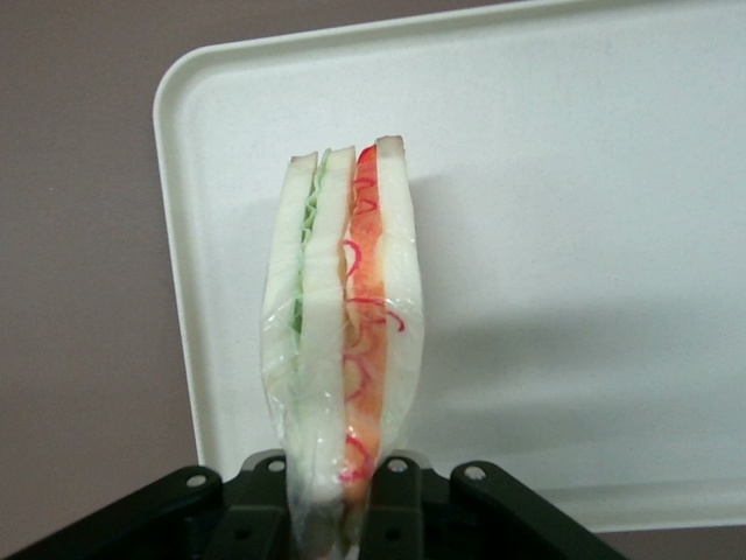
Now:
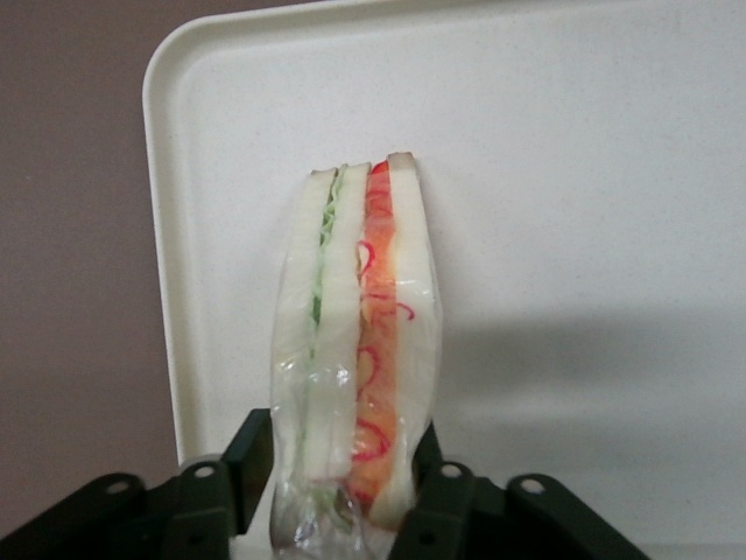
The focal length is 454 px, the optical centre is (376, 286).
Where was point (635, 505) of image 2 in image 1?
[587, 454]
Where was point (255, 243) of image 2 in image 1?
[255, 241]
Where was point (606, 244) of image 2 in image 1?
[556, 233]
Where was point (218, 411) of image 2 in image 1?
[227, 388]
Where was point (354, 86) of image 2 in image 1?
[337, 103]
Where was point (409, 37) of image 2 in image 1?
[383, 60]
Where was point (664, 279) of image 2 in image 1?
[605, 261]
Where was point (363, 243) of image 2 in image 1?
[348, 240]
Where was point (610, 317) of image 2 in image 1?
[561, 295]
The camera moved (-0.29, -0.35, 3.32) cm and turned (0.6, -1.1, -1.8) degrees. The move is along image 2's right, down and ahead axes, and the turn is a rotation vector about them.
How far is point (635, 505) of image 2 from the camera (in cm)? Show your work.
In image 1: (587, 454)
Lens distortion: small
Corrected for the turn = (587, 454) rotated by (-0.6, 1.1, 1.8) degrees = (593, 468)
Shift in x = 593 - 635 = -42 px
Pixels from centre = 593 - 376 = 217 px
Depth = (focal length * move right - pixels from centre * move ahead) / shift = (454 * (-0.29) - 217 * 3.32) / (-42) = (-131.66 - 720.44) / (-42) = -852.1 / (-42) = 20.3 cm
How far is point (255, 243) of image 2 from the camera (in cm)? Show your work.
In image 1: (255, 241)
Lens distortion: small
Corrected for the turn = (255, 241) rotated by (-0.6, 1.1, 1.8) degrees = (266, 242)
Shift in x = 266 - 255 = 11 px
Pixels from centre = 266 - 376 = -110 px
Depth = (focal length * move right - pixels from centre * move ahead) / shift = (454 * (-0.29) - (-110) * 3.32) / 11 = (-131.66 - (-365.2)) / 11 = 233.54 / 11 = 21.2 cm
